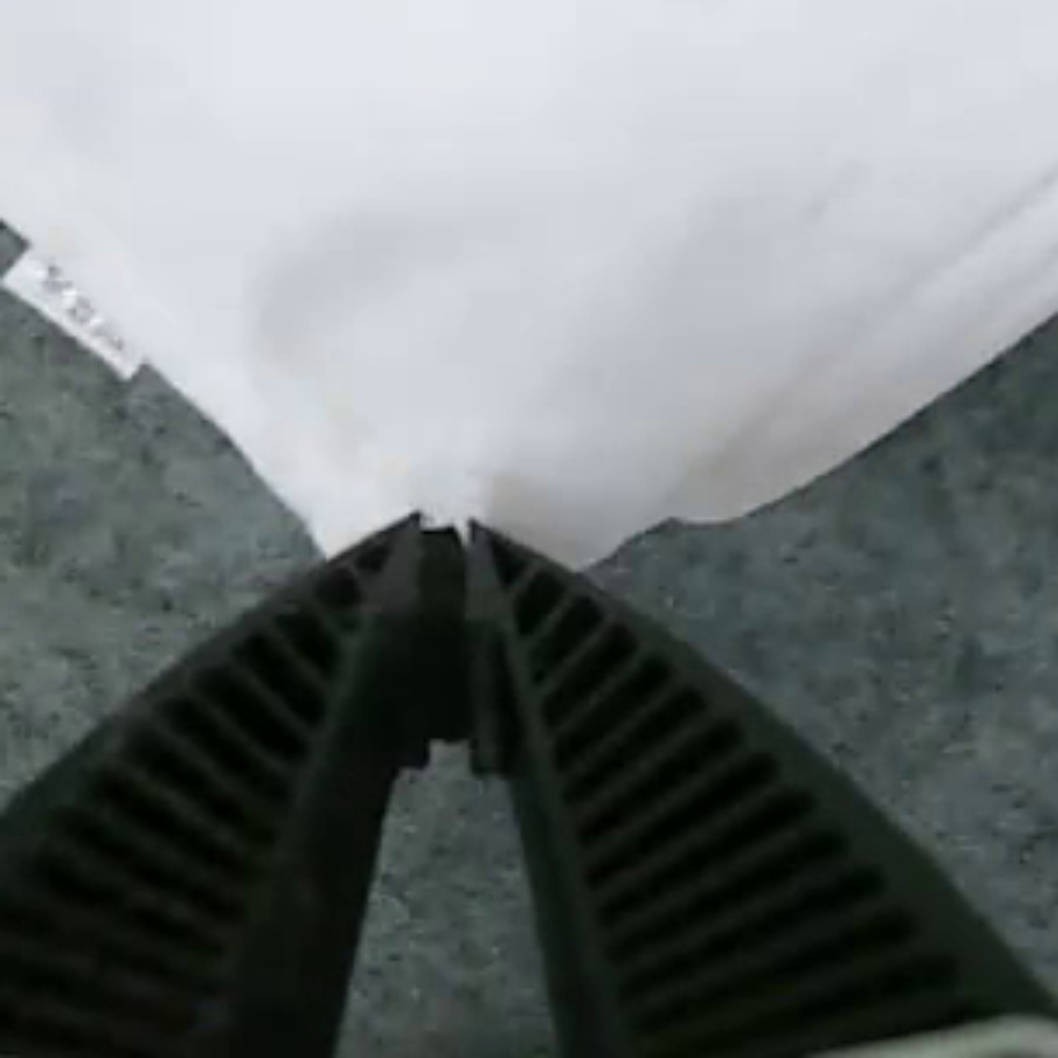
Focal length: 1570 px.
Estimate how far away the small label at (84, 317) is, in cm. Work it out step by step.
True size ≈ 1.7 cm
Edges: (16, 266), (141, 360)
Size in pixels = sqrt((141 - 16)^2 + (360 - 266)^2) = 156 px
Distance = focal length * true size / size in pixels = 1570 * 1.7 / 156 = 17.1 cm
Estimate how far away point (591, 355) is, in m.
0.162
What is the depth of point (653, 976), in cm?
8.7
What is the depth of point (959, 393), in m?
0.161
